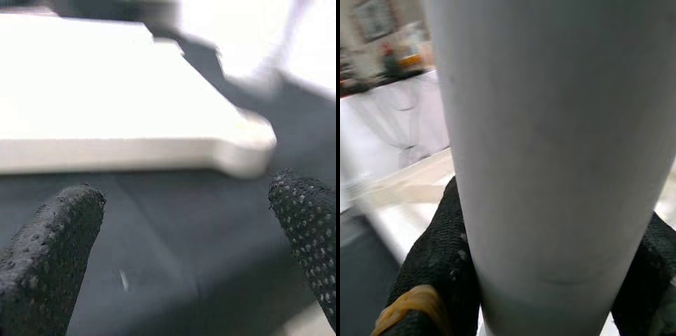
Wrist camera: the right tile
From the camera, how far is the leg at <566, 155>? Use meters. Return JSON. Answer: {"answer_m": 0.042}
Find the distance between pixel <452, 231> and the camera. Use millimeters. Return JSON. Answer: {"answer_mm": 63}
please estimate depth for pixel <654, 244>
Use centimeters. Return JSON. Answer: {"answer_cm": 6.2}
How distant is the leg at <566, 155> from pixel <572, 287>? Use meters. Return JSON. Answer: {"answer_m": 0.027}
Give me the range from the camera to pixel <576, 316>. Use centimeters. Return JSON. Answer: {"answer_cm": 5.8}
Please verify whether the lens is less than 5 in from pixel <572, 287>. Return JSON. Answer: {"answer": true}
